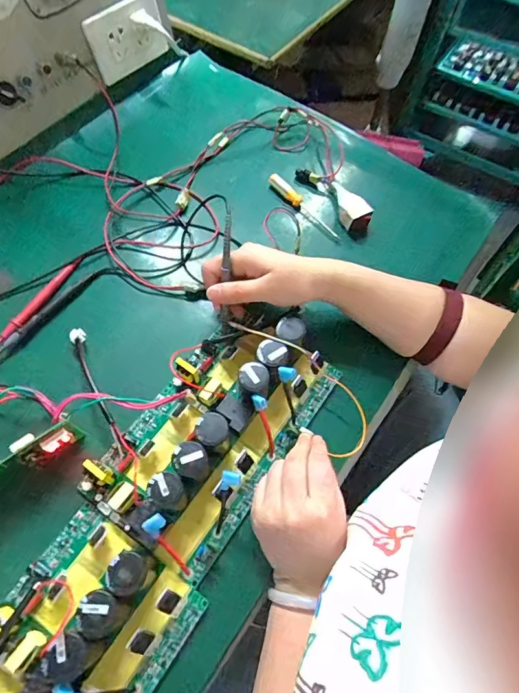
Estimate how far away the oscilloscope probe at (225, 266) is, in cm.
41.6
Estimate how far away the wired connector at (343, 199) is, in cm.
53.9
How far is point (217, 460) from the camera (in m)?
0.36
